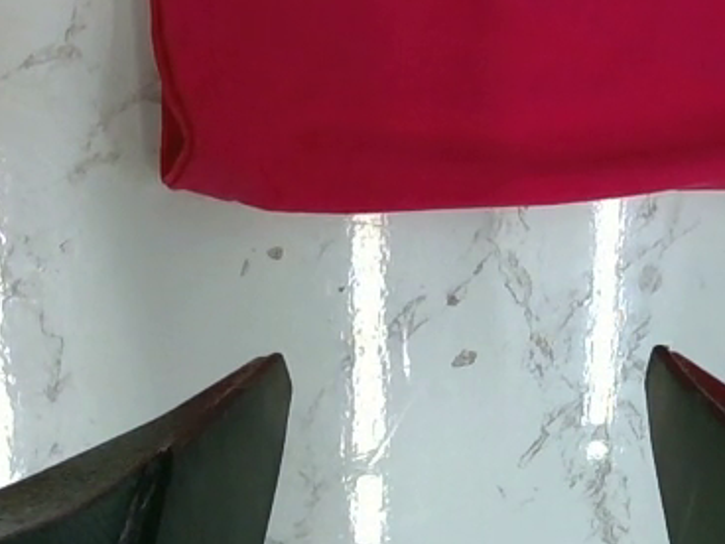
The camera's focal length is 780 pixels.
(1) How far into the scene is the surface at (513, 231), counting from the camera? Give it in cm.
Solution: ~30.2 cm
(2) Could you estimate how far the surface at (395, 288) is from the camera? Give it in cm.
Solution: ~29.2 cm
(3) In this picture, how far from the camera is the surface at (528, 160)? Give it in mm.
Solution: ~292 mm
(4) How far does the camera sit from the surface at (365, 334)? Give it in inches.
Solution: ~11.5 in
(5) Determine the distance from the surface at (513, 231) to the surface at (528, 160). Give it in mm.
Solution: ~29 mm
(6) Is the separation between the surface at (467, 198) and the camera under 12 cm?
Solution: no
